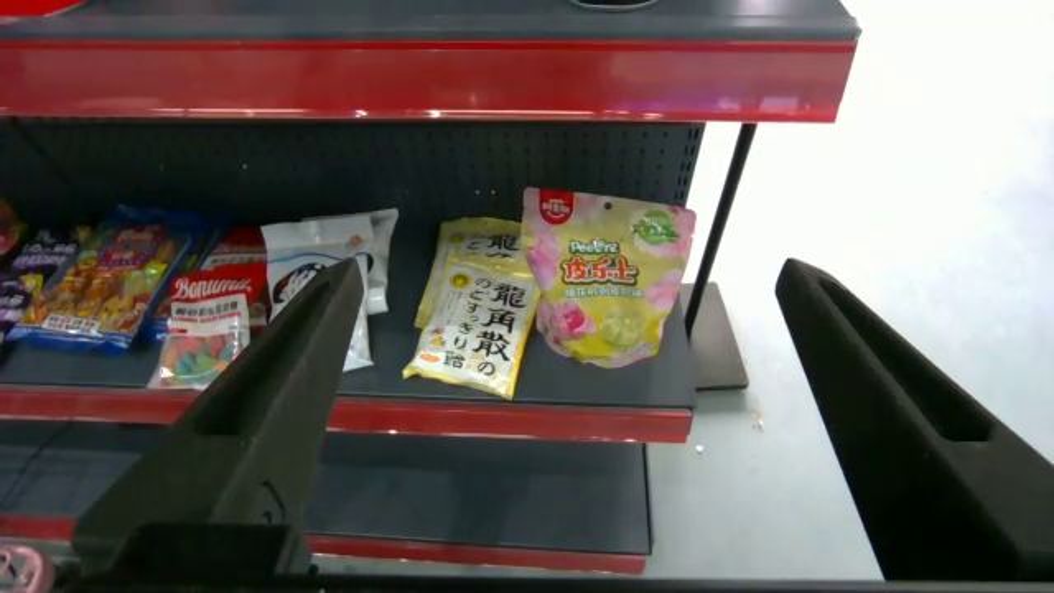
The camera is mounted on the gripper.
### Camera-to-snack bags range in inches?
26.2 in.

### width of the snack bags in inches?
4.7 in.

